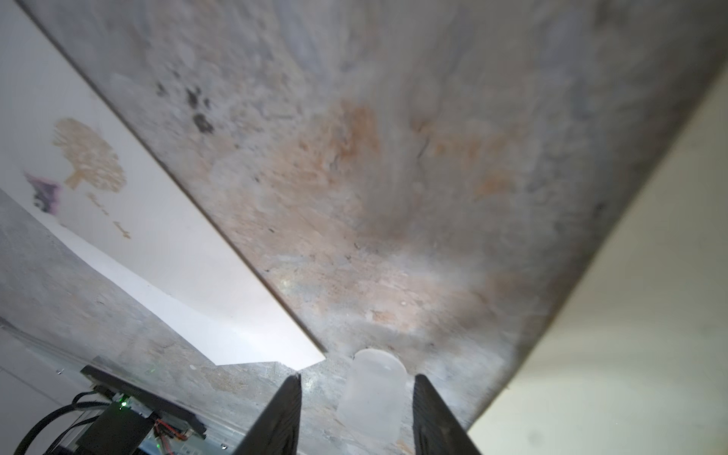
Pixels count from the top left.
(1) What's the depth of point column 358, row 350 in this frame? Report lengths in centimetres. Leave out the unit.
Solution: 11.7
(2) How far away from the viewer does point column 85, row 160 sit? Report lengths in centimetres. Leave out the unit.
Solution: 10.0
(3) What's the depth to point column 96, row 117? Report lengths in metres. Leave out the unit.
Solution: 0.085
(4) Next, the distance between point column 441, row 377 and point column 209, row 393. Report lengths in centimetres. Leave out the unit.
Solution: 23.9
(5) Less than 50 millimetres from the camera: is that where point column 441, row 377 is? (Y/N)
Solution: N.
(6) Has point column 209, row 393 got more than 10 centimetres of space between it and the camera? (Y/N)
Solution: Y.
